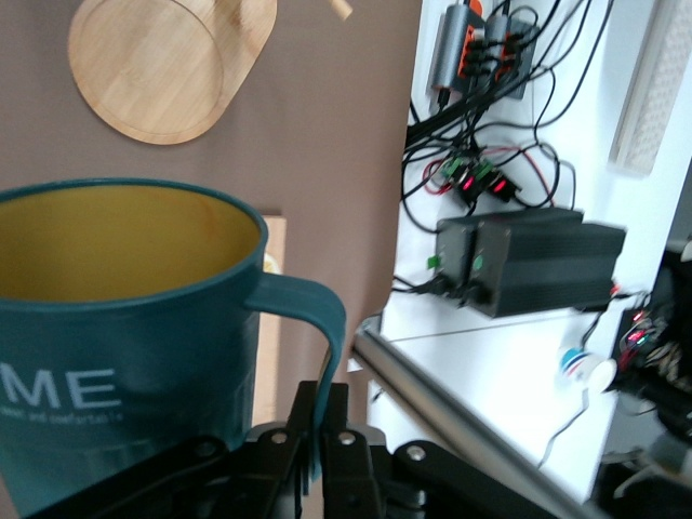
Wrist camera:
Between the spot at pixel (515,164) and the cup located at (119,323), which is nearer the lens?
the cup located at (119,323)
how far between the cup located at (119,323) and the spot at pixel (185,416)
1.4 inches
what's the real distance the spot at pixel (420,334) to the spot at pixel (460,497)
22.1 inches
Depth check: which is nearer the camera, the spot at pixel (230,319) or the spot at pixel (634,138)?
the spot at pixel (230,319)
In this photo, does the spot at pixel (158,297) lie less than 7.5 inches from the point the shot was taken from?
yes
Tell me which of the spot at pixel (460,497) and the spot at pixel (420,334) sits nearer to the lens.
the spot at pixel (460,497)
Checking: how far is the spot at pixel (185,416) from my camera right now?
4.3 inches
